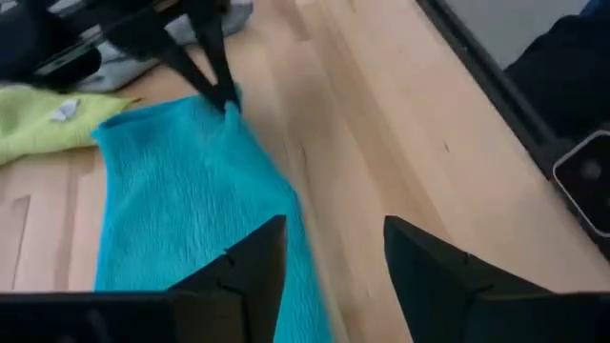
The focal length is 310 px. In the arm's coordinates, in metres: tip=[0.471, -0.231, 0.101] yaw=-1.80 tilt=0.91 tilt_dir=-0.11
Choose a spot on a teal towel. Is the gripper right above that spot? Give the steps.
Teal towel: at (197, 186)
Where the gripper would land: (348, 280)
Error right in the image ~ -0.102 m
Error up in the image ~ 0.069 m
Image right, in the arm's axes = (cos(yaw), sin(yaw)) = (cos(-1.80), sin(-1.80)) = (-0.227, -0.974)
Image up, in the arm's axes = (-sin(yaw), cos(yaw)) = (0.974, -0.227)
Move = error right * image right + error up * image up = -0.102 * (-0.227, -0.974) + 0.069 * (0.974, -0.227) = (0.090, 0.084) m
Goal = tip + move = (0.471, -0.231) + (0.090, 0.084) = (0.561, -0.147) m
Length of the move = sqrt(0.090**2 + 0.084**2) = 0.123 m
Lined up (within 0.02 m)? 0.123 >= 0.02, so no
